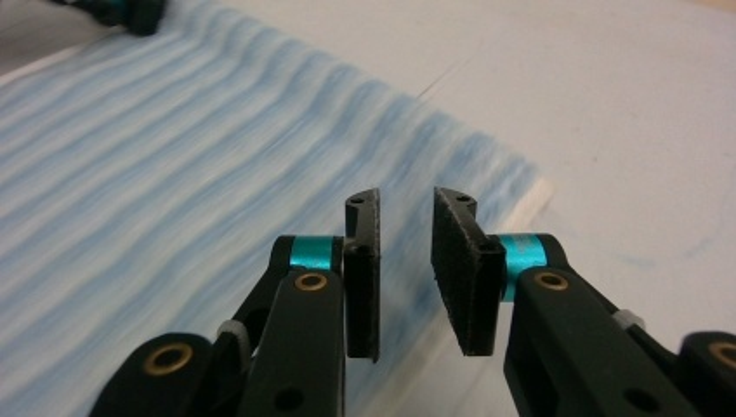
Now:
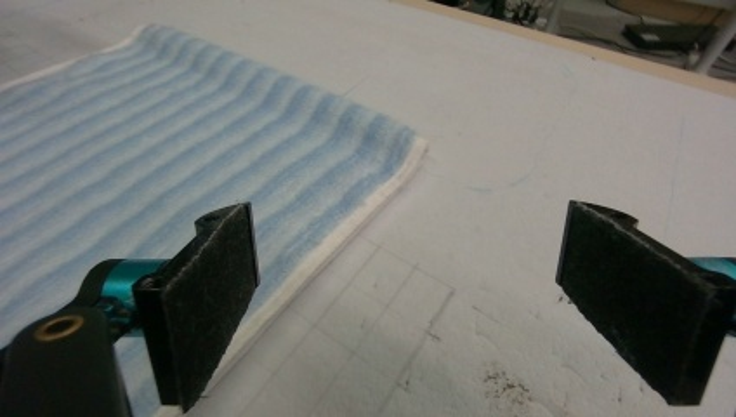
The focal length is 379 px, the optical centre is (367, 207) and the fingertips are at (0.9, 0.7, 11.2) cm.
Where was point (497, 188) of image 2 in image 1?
[664, 260]
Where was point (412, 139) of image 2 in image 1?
[530, 177]
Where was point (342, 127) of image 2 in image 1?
[420, 142]
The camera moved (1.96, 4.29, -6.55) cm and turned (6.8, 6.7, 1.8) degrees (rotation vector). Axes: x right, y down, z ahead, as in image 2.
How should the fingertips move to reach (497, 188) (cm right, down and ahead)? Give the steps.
Same point in image 1: (664, 260)
Lens distortion: small
Corrected for the turn = (664, 260) rotated by (-6.8, -6.7, -1.8) degrees = (606, 292)
Parallax in x = 606 - 497 = 109 px
Pixels from centre = 606 - 367 = 239 px
Depth = (focal length · move right - pixels from centre · move ahead) / parallax = (379 · 1.96 - 239 · (-6.55)) / 109 = (742.84 - (-1565.45)) / 109 = 2308.29 / 109 = 21.2 cm
Right of the camera = (x - centre x) · depth / focal length = (497 - 367) · 21.2 / 379 = 7.3 cm
Down from the camera = (y - centre y) · depth / focal length = (188 - 207) · 21.2 / 379 = -1.1 cm
From the fingertips = (right, down, depth) - fingertips = (7.3, -1.1, 21.2) - (0.9, 0.7, 11.2) = (6.4, -1.8, 10.0) cm
Would closing now pinch that exact spot? no
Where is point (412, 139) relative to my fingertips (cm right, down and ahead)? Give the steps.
Same point in image 1: (530, 177)
Lens distortion: small
Corrected for the turn = (530, 177) rotated by (-6.8, -6.7, -1.8) degrees = (479, 218)
Parallax in y = 218 - 139 = 79 px
Pixels from centre = 218 - 207 = 11 px
Depth = (focal length · move down - pixels from centre · move ahead) / parallax = (379 · 4.29 - 11 · (-6.55)) / 79 = (1625.91 - (-72.05)) / 79 = 1697.96 / 79 = 21.5 cm
Right of the camera = (x - centre x) · depth / focal length = (412 - 367) · 21.5 / 379 = 2.6 cm
Down from the camera = (y - centre y) · depth / focal length = (139 - 207) · 21.5 / 379 = -3.9 cm
From the fingertips = (right, down, depth) - fingertips = (2.6, -3.9, 21.5) - (0.9, 0.7, 11.2) = (1.7, -4.6, 10.3) cm
Would closing now pinch that exact spot? no
